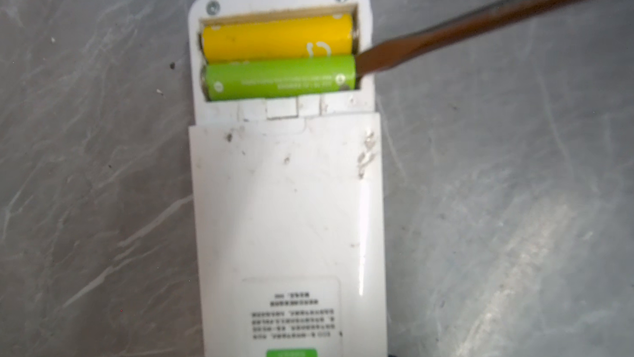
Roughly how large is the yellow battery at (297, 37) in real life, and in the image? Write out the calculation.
Real size ≈ 4.3 cm
Opposite edges: (202, 46), (352, 33)
Size in the image = √((352 − 202)² + (46 − 33)²) = 151 px
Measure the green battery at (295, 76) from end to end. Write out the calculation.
Real size ≈ 4.3 cm
Opposite edges: (203, 83), (355, 73)
Size in the image = √((355 − 203)² + (83 − 73)²) = 152 px
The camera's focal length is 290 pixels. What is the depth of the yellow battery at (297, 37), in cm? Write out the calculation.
Distance from the camera = focal length × real size / size in the image = 290 × 4.3 / 151 = 8.3 cm
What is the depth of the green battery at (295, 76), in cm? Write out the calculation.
Distance from the camera = focal length × real size / size in the image = 290 × 4.3 / 152 = 8.2 cm
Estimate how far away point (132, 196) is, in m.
0.115
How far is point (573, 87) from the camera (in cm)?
8.1
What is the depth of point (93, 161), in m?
0.117
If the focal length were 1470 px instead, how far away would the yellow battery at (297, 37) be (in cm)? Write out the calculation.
Distance from the camera = focal length × real size / size in the image = 1470 × 4.3 / 151 = 41.9 cm
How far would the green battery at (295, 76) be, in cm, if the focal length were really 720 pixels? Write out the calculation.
Distance from the camera = focal length × real size / size in the image = 720 × 4.3 / 152 = 20.4 cm
